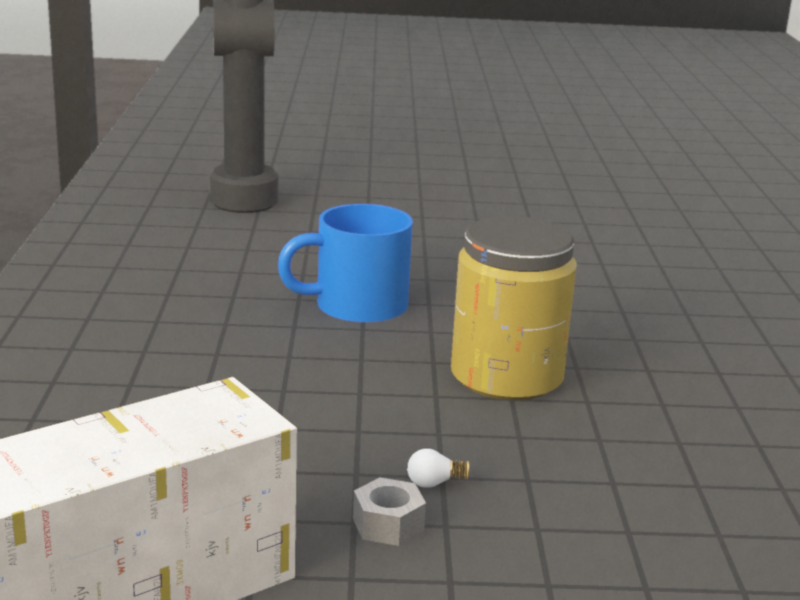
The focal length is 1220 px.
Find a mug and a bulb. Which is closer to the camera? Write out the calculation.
Mug: at (357, 262), depth ≈ 99.1 cm
Bulb: at (434, 468), depth ≈ 77.0 cm
Compare the depths: 77.0 < 99.1
Answer: bulb
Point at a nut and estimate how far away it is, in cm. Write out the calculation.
Pixel: (389, 511)
Endpoints: (353, 509), (424, 514)
Size in pixels = sqrt((424 - 353)^2 + (514 - 509)^2) = 71 px
Real size ≈ 4.2 cm
Depth = focal length * real size / size in pixels = 1220 * 4.2 / 71 = 72.2 cm
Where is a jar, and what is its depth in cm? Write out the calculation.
Pixel: (513, 307)
Endpoints: (507, 399), (520, 217)
Size in pixels = sqrt((520 - 507)^2 + (399 - 217)^2) = 182 px
Real size ≈ 13.6 cm
Depth = focal length * real size / size in pixels = 1220 * 13.6 / 182 = 91.2 cm
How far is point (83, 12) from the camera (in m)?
2.941
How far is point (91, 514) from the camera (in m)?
0.591
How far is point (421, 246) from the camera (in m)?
1.179
